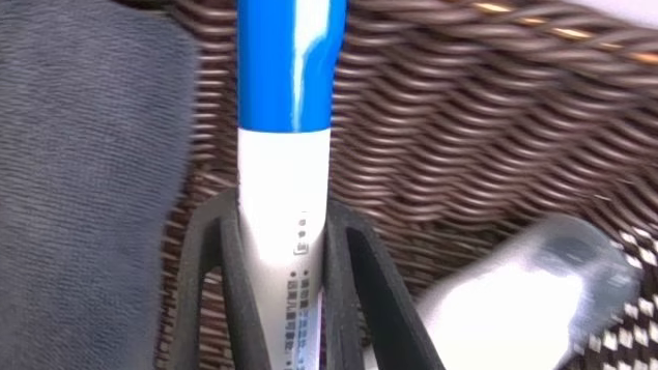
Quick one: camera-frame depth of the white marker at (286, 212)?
About 11.5 centimetres.
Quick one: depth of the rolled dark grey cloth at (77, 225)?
About 16.1 centimetres.
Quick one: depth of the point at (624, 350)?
About 23.9 centimetres.
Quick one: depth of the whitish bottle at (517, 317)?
About 22.3 centimetres.
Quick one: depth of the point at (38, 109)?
About 15.7 centimetres.
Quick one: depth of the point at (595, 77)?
About 18.1 centimetres.
